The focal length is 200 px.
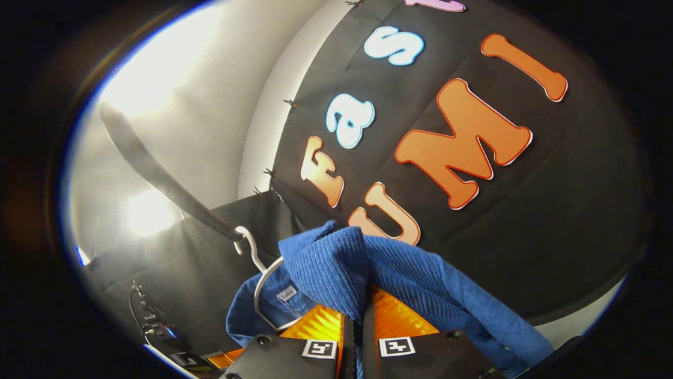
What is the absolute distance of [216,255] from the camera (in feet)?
3.19

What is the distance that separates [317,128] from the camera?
95.4 centimetres

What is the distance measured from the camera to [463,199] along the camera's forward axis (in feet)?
1.76

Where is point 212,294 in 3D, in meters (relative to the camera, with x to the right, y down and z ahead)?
(-0.726, 0.638, 0.768)

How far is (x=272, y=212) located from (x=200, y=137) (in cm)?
95.4

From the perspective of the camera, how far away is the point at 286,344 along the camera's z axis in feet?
0.19

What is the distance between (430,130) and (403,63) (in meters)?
0.32

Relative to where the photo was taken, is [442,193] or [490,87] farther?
[442,193]

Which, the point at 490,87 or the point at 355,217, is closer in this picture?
the point at 490,87

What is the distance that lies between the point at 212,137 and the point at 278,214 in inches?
37.82

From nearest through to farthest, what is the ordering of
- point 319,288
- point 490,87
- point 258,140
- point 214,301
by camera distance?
point 319,288
point 490,87
point 214,301
point 258,140

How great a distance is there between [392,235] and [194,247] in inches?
45.41

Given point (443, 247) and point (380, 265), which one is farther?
point (443, 247)

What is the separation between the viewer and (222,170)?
65.44 inches

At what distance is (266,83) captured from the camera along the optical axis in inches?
49.90

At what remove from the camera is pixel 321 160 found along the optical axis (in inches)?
38.47

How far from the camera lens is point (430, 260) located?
5.48 inches

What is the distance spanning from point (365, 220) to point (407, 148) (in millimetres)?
413

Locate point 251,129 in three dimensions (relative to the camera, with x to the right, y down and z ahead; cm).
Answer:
(-74.8, -59.9, 149.8)

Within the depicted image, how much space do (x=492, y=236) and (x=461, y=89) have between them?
56.9 centimetres

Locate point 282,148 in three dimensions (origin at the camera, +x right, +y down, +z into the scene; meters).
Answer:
(-0.357, -0.310, 1.209)

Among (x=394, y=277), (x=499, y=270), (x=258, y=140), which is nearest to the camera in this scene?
(x=394, y=277)

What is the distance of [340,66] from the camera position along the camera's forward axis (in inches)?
29.46
